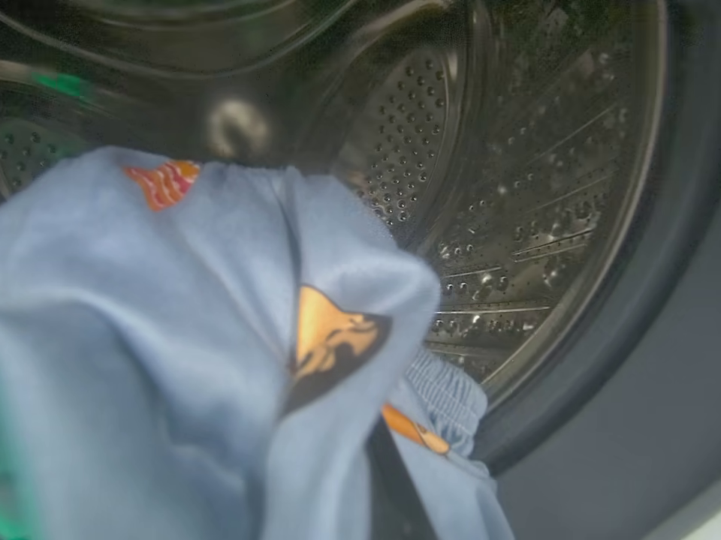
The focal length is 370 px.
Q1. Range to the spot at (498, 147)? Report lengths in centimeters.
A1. The depth is 38.7 centimeters.

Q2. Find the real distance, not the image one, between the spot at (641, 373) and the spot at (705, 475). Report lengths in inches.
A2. Close to 1.5 inches.

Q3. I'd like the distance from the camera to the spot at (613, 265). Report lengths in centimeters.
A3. 17.1 centimeters from the camera.

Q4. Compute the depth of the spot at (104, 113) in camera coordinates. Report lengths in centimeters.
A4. About 29.9 centimeters from the camera.

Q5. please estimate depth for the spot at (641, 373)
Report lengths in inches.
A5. Its depth is about 6.0 inches.

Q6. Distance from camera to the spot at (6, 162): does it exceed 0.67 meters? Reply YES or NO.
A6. NO

